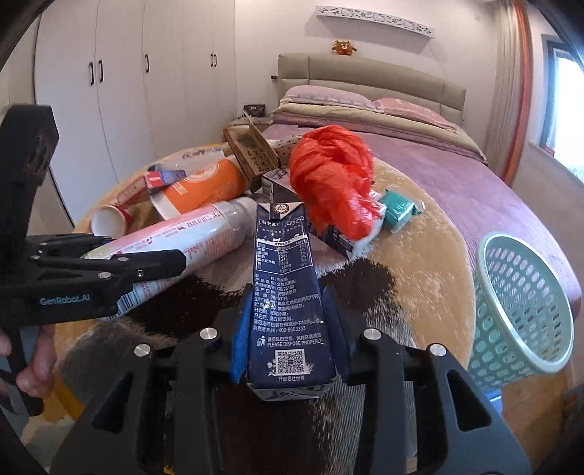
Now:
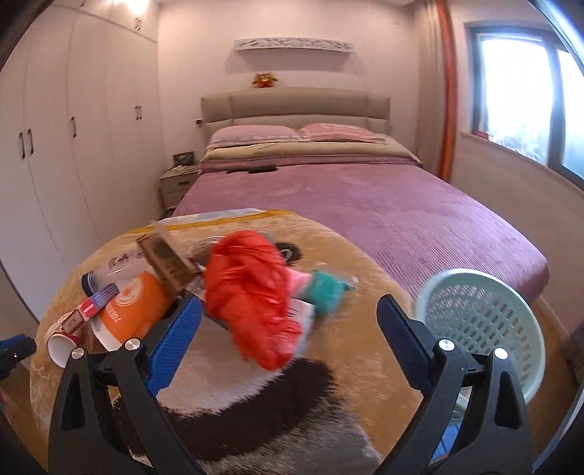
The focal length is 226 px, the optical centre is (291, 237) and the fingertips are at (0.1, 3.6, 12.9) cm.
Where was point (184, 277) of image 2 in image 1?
[264, 165]
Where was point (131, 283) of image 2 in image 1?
[206, 167]
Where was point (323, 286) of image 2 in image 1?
[395, 200]
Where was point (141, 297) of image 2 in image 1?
[214, 177]
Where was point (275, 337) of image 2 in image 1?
[359, 207]
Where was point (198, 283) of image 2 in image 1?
[276, 173]
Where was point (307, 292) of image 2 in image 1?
[380, 200]
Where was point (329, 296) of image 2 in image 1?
[401, 208]
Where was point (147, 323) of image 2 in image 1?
[215, 199]
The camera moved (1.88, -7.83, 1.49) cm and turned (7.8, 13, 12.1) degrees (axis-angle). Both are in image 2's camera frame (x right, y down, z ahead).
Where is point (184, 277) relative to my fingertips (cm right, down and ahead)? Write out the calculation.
Same point in image 1: (264, 165)
Lens distortion: too large to triangulate
Depth by eye ≈ 22.6 cm
Right of the camera ≈ -11.8 cm
Down from the camera ≈ 4.4 cm
From the fingertips = (right, down, depth) - fingertips = (-11.8, 4.4, 22.6) - (0.1, 3.6, 12.9) = (-11.9, 0.8, 9.7) cm
Between the fingers? no
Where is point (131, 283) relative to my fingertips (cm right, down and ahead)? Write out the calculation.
Same point in image 1: (206, 167)
Lens distortion: too large to triangulate
Depth by eye ≈ 21.6 cm
Right of the camera ≈ -19.2 cm
Down from the camera ≈ 5.6 cm
From the fingertips = (right, down, depth) - fingertips = (-19.2, 5.6, 21.6) - (0.1, 3.6, 12.9) = (-19.3, 2.0, 8.7) cm
Between the fingers? no
